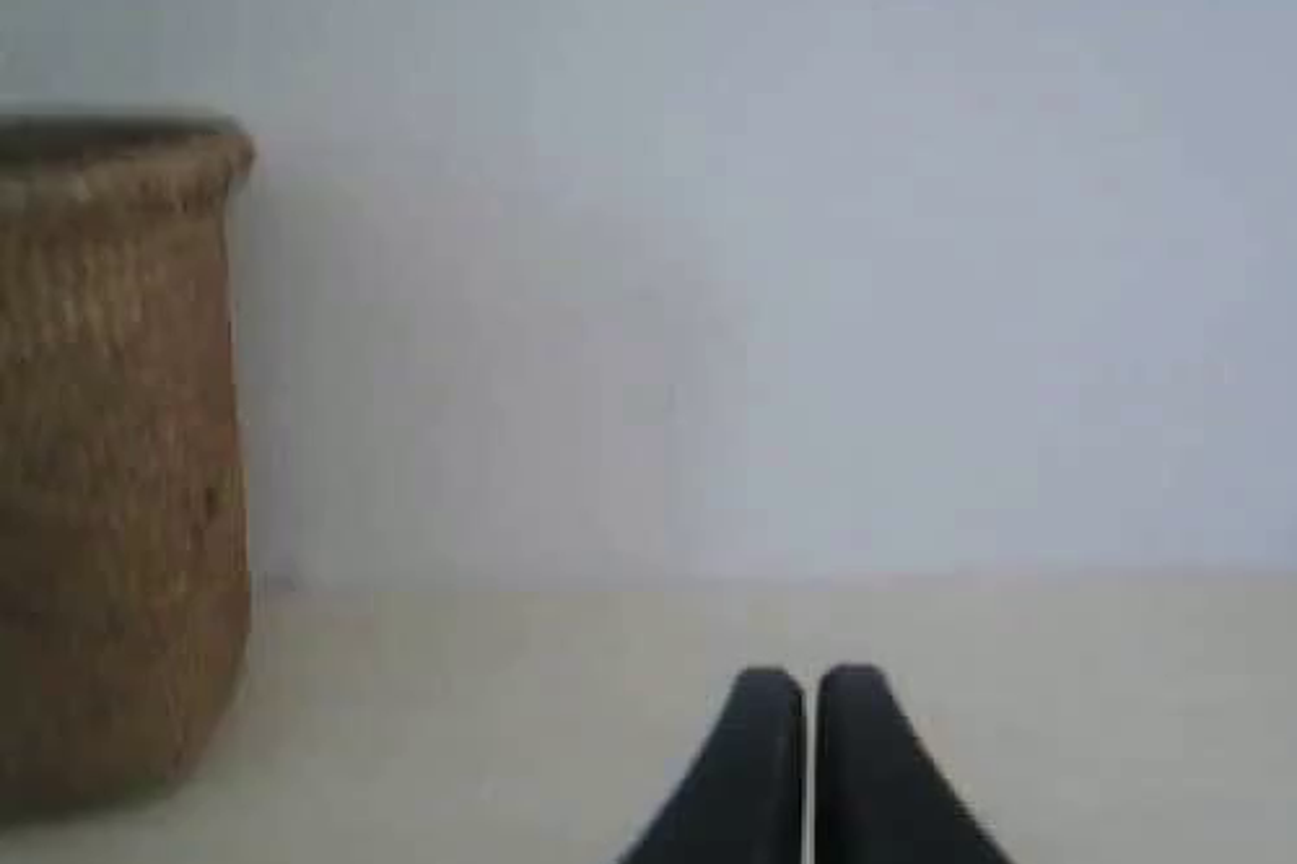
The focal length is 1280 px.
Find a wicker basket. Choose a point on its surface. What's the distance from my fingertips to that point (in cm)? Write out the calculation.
Where the fingertips would meet: at (820, 752), depth ≈ 12.0 cm
Wicker basket: at (105, 468), depth ≈ 46.6 cm
Forward = object depth − fingertip depth = 46.6 − 12.0 = 34.6 cm
Right of the fingertips ≈ -26.0 cm
Down from the fingertips ≈ -1.2 cm
Straight-line distance = √(forward² + right² + down²) = √(34.6² + (-26.0)² + (-1.2)²) = 43.3 cm
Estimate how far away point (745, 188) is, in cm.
61.2
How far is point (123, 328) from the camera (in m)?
0.454
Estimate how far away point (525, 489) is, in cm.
66.4
